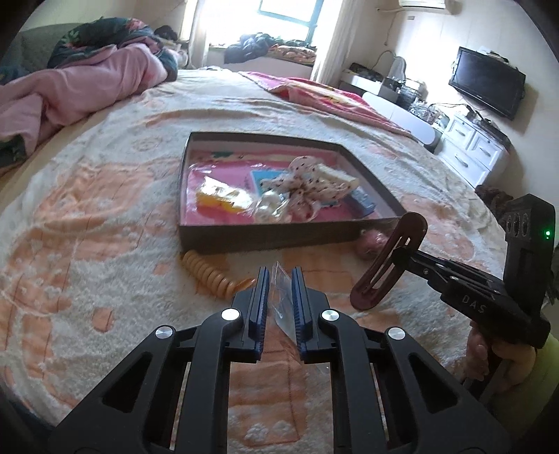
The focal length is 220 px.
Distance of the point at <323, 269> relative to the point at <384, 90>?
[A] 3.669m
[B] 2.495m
[B] 2.495m
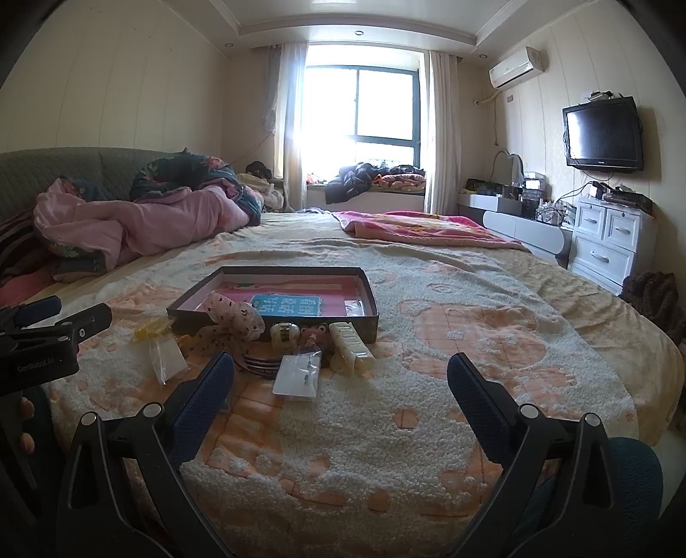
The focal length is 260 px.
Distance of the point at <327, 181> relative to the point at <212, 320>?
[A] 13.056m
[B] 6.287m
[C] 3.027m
[C] 3.027m
